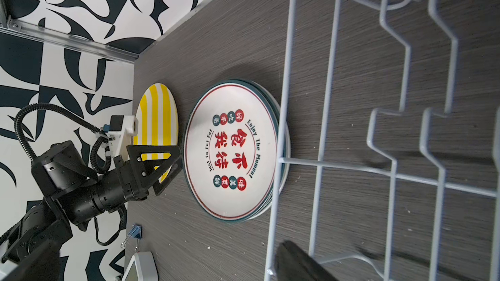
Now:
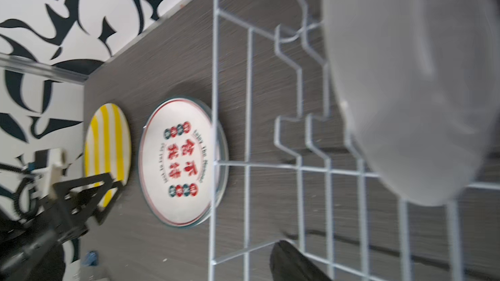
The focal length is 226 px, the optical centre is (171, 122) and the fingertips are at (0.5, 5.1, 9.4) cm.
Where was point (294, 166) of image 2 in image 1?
[386, 171]
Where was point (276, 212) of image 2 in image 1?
[350, 223]
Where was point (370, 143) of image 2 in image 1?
out of view
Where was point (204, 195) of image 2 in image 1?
[255, 191]
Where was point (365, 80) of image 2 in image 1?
out of view
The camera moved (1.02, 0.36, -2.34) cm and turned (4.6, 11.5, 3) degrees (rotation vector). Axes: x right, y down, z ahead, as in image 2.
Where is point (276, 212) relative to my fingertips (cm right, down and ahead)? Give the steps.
Match in image 1: (350, 223)
Lens distortion: small
With the camera's turn undone = (350, 223) rotated by (-4.6, -11.5, -3) degrees = (295, 223)
Disparity in x = 295 - 276 = 19 px
Pixels from centre = 295 - 171 = 124 px
Depth = (focal length * move right - pixels from centre * move ahead) / disparity = (226 * 1.02 - 124 * (-2.34)) / 19 = (230.52 - (-290.16)) / 19 = 520.68 / 19 = 27.4 cm
Right of the camera ~ 12.8 cm
Down from the camera ~ 10.2 cm
Offset = (right, down, depth) - fingertips = (12.8, 10.2, 27.4) - (0.5, 5.1, 9.4) = (12.3, 5.1, 18.0) cm
Between the fingers? no
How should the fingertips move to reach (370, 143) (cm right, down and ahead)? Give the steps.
Match in image 1: out of view, so can't triangulate
Estimated depth ~ 10.9 cm
Right of the camera = (x - centre x) * depth / focal length = (370 - 171) * 10.9 / 226 = 9.6 cm
Down from the camera = (y - centre y) * depth / focal length = (143 - 122) * 10.9 / 226 = 1.0 cm
Offset = (right, down, depth) - fingertips = (9.6, 1.0, 10.9) - (0.5, 5.1, 9.4) = (9.1, -4.1, 1.5) cm
Between the fingers? no
